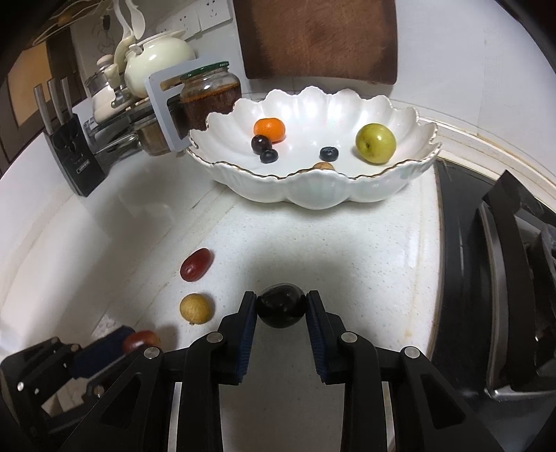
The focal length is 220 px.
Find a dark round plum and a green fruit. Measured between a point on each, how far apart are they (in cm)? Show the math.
Dark round plum: pixel (281, 310), depth ≈ 10.8 cm
Green fruit: pixel (375, 143), depth ≈ 19.9 cm
Offset in the image plane ≈ 17.4 cm
Depth offset = 19.9 - 10.8 = 9.1 cm
Distance = √(offset in the image plane² + depth offset²) = √(17.4² + 9.1²) = 19.6 cm
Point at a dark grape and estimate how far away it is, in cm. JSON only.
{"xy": [261, 143], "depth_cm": 25.7}
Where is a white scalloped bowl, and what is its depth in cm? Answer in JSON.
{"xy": [313, 196], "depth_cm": 14.9}
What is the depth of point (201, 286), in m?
0.162
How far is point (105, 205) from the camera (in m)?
0.295
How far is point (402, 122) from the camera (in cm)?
22.4
